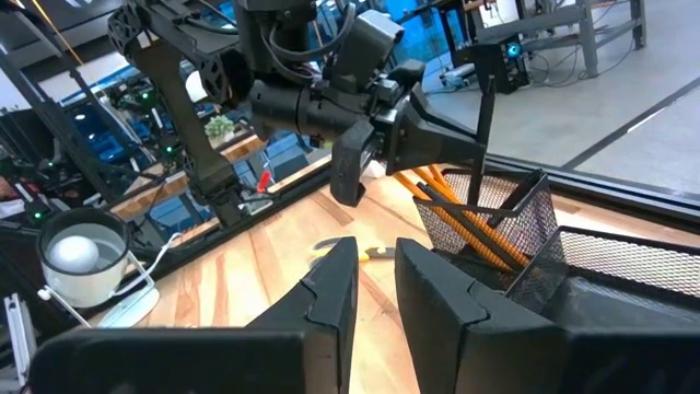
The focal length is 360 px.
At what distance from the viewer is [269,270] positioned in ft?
1.736

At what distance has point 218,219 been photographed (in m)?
0.726

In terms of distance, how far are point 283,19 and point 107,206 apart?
1704 mm

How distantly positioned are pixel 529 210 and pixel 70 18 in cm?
470.7

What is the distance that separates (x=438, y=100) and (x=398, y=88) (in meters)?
3.849

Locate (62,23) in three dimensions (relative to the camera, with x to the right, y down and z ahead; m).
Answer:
(-2.827, -1.681, 3.498)

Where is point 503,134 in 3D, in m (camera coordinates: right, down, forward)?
(1.121, -0.425, 2.555)

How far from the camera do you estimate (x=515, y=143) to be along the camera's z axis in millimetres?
2368

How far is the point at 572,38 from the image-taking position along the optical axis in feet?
9.303

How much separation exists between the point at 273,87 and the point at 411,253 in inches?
10.29

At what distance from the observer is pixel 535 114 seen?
262.5 centimetres

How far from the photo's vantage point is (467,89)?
384.5 cm

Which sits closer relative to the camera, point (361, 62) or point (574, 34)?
point (361, 62)

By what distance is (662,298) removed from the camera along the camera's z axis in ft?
0.841

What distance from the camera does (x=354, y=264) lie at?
8.7cm

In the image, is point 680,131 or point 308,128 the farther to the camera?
point 680,131

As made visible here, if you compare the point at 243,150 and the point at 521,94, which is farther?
the point at 521,94
